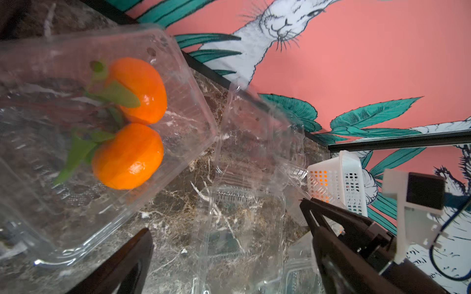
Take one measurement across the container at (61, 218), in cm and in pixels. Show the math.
True size ≈ 20.1 cm
Edge pixels: (87, 32), (116, 228)
Size in pixels = √((116 - 87)² + (228 - 32)²) = 198 px
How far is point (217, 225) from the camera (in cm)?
26.7
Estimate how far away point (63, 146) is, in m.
0.16
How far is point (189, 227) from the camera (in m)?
0.23
